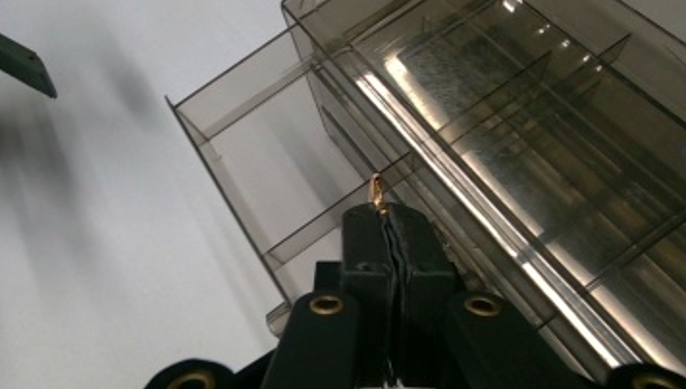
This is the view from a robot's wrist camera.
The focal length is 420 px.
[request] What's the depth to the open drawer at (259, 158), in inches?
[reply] Depth: 10.7 inches.
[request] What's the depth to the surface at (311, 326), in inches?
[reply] Depth: 2.6 inches.
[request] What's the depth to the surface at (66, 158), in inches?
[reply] Depth: 11.8 inches.
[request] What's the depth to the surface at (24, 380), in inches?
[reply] Depth: 9.4 inches.
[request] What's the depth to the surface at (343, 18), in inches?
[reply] Depth: 7.3 inches.
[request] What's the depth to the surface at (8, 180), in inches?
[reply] Depth: 11.9 inches.
